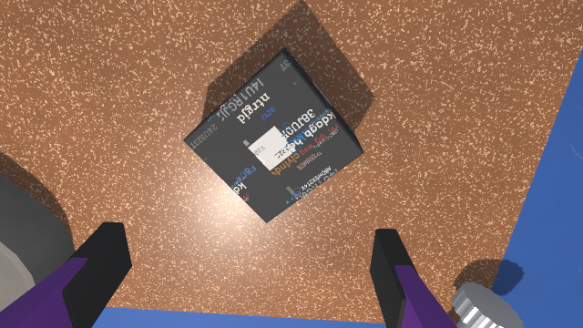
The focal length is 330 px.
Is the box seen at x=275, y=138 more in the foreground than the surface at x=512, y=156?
Yes.

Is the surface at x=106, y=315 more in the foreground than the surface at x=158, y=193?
No.

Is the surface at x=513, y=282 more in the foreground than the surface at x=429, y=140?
No.

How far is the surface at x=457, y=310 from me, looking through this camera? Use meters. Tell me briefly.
0.207 metres, roughly.

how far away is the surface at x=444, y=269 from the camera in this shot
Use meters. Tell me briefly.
Approximately 0.221 metres.

